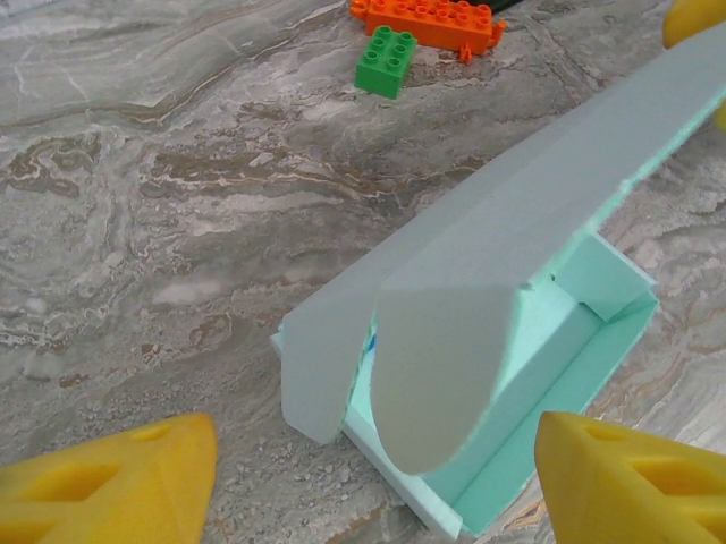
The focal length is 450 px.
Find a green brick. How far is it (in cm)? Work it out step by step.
Pixel: (386, 62)
Endpoints: (363, 53), (407, 69)
Apparent size = sqrt((407 - 363)^2 + (69 - 53)^2) = 47 px
Physical size ≈ 3.2 cm
Distance from the camera = focal length * physical size / apparent size = 450 * 3.2 / 47 = 30.6 cm
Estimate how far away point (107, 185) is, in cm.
25.4
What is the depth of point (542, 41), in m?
0.375
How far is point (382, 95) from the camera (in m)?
0.318
